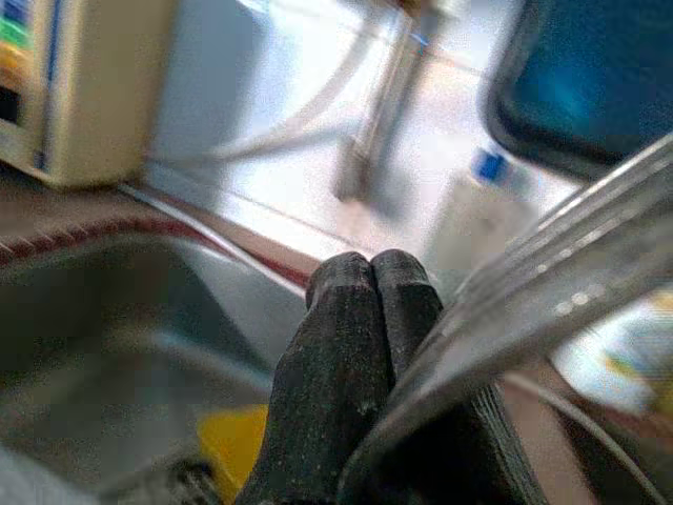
distance camera to the shiny metal strip @ (x=557, y=274) = 59mm
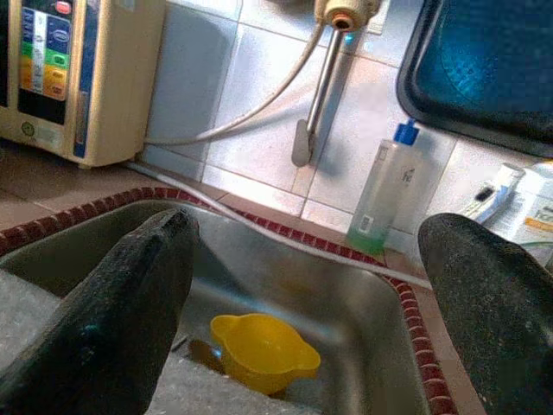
distance camera to the yellow bowl @ (x=258, y=350) = 443mm
